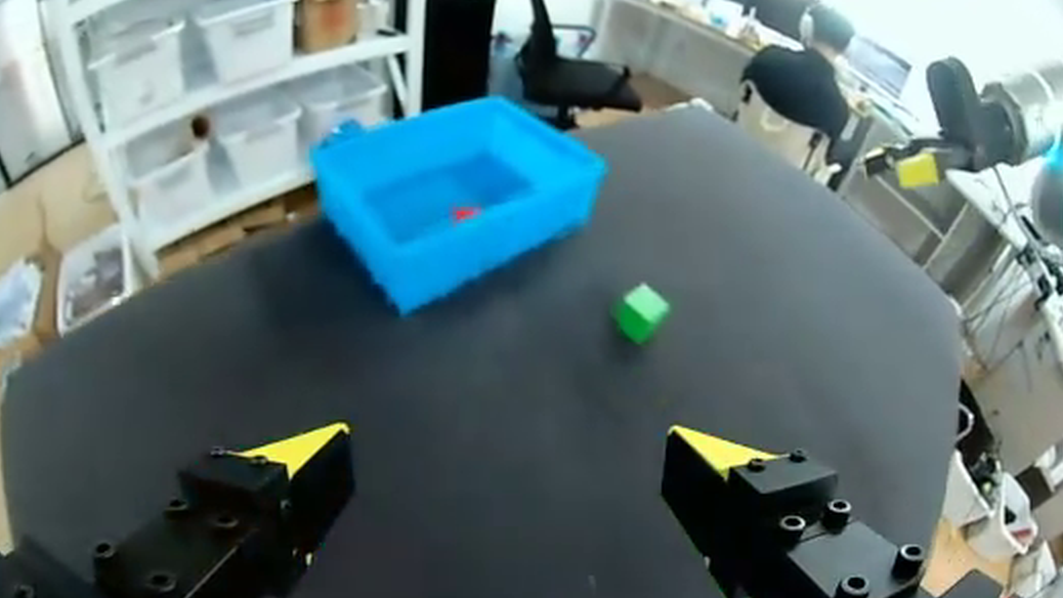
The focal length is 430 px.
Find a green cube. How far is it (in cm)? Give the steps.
Location: (644, 310)
Opposite edges: (623, 330), (658, 295)
Size in pixels = √((658 − 623)² + (330 − 295)²) = 49 px
Actual size ≈ 4.0 cm
Depth = focal length × actual size ÷ size in pixels = 430 × 4.0 ÷ 49 = 35.1 cm
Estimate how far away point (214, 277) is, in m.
0.325
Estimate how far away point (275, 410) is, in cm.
25.6
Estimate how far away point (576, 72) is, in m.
1.508
